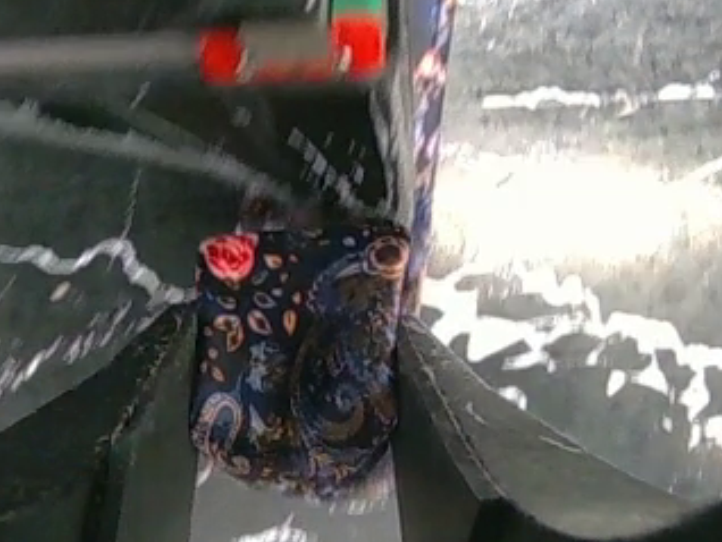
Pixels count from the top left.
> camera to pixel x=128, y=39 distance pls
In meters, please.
0.089m.
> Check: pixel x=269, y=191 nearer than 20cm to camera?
Yes.
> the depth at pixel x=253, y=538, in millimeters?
216mm.
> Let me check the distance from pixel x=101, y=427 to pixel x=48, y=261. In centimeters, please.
10.4cm.
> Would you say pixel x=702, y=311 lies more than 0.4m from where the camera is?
No.
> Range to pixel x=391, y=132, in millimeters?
132mm.
